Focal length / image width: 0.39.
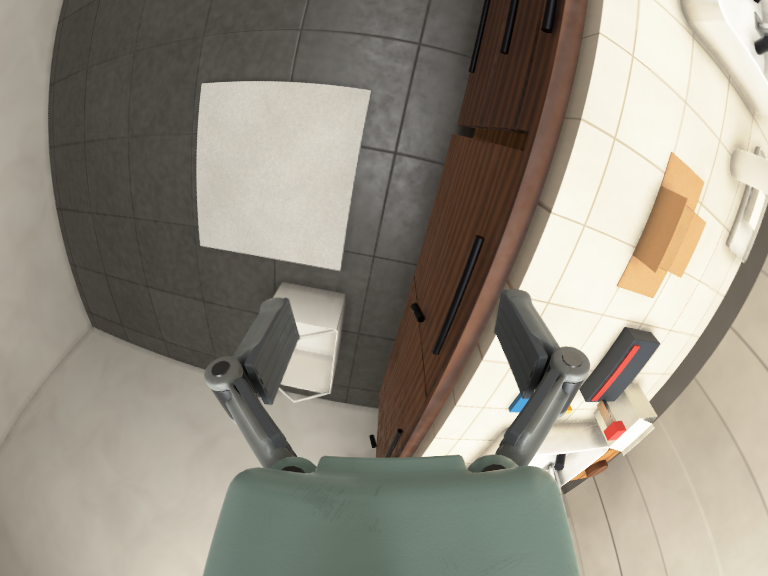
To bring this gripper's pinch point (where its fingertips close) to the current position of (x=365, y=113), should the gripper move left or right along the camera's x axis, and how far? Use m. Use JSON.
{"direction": "left", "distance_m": 0.080}

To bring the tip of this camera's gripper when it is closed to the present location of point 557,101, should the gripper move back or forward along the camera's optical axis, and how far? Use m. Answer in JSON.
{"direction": "forward", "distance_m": 0.196}

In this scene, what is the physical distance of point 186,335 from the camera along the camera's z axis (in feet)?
5.840

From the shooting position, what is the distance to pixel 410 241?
1375 millimetres

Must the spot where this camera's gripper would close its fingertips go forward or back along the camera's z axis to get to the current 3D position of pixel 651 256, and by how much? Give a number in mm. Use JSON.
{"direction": "forward", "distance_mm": 220}

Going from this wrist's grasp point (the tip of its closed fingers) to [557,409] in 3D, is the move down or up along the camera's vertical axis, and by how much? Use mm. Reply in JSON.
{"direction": "down", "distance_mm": 26}

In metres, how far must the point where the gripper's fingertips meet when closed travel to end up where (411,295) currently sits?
1.239

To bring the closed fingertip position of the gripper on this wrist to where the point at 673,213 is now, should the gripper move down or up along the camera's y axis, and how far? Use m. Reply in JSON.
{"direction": "up", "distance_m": 0.134}

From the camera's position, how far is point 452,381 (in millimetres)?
642

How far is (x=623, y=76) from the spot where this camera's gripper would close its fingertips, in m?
0.489

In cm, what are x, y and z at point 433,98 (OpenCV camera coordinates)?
(20.3, -77.6, 102.9)

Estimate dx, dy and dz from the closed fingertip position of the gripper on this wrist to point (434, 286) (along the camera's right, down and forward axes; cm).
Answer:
(16.0, -1.7, 82.4)

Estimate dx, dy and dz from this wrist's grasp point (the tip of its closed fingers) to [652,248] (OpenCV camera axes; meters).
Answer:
(0.452, -0.080, 0.218)

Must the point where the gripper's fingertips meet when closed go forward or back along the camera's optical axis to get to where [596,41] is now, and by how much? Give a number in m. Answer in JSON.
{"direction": "forward", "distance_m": 0.100}

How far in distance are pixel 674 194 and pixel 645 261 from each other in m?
0.130

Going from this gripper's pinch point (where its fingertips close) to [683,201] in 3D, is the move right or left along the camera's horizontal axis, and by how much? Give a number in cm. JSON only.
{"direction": "right", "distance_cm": 47.2}

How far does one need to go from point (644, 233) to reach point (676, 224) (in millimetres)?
73

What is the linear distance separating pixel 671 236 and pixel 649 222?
0.189ft

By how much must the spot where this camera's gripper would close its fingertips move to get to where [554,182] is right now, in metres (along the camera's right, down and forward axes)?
(0.251, -0.171, 0.239)

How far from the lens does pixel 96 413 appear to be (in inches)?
50.17
